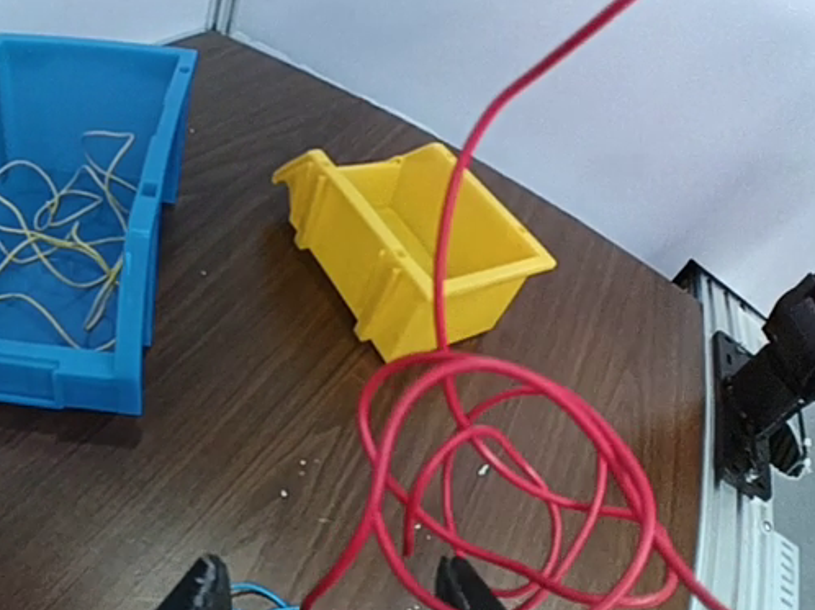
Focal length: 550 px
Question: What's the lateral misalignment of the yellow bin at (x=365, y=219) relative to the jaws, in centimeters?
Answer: 1.9cm to the right

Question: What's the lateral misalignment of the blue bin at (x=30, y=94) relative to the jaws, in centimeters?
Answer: 22.1cm to the left

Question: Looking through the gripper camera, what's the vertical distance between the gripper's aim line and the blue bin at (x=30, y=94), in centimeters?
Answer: 8.0cm up

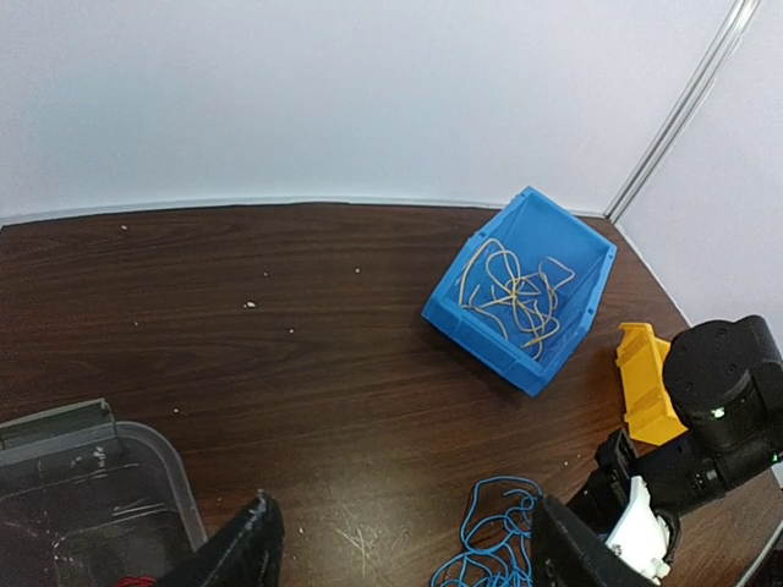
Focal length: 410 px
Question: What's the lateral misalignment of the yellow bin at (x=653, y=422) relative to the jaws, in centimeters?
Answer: 29.2cm to the right

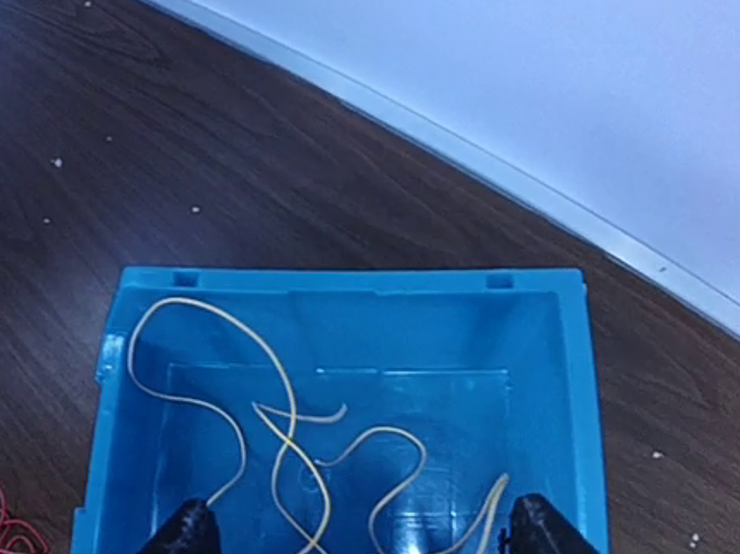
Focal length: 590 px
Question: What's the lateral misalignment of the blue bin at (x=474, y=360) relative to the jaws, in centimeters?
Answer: 6.3cm to the right

